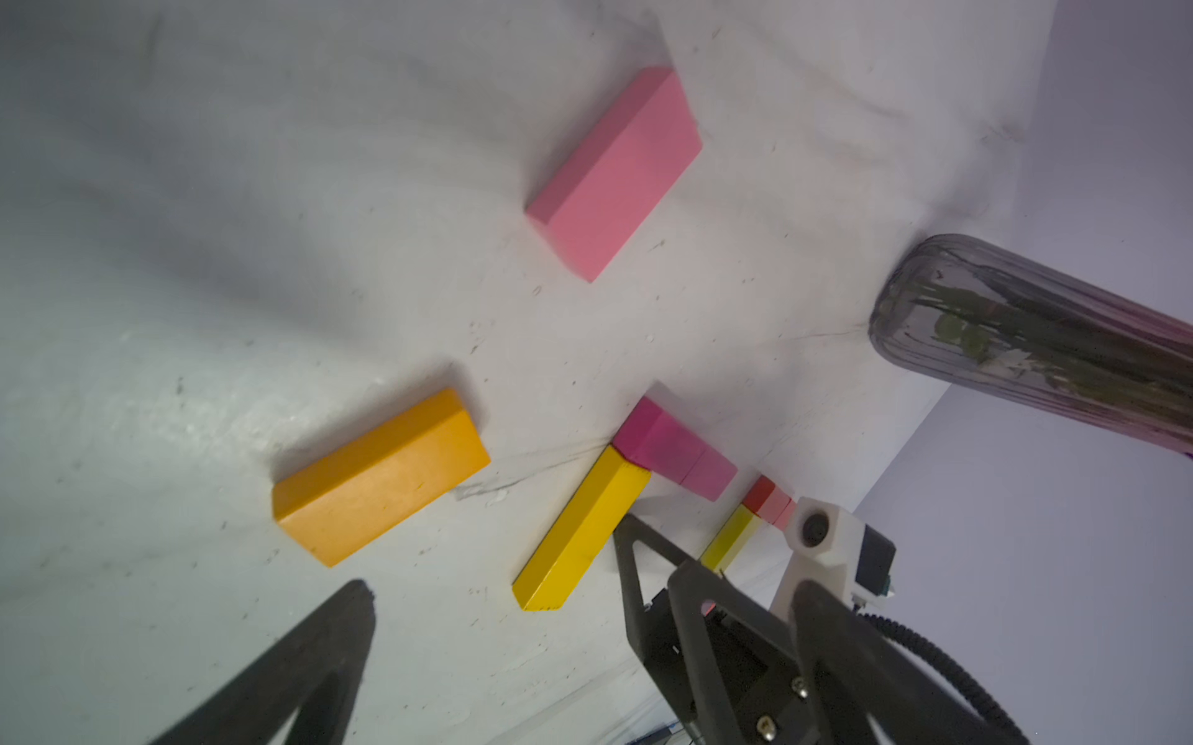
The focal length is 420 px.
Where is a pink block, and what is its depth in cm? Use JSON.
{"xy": [631, 159], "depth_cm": 13.0}
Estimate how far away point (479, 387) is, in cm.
15.3
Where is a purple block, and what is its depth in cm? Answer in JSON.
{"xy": [656, 443], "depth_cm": 21.2}
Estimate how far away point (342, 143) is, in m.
0.100
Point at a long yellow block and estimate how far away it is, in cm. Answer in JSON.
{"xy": [743, 523], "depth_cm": 35.2}
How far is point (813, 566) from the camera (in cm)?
23.9
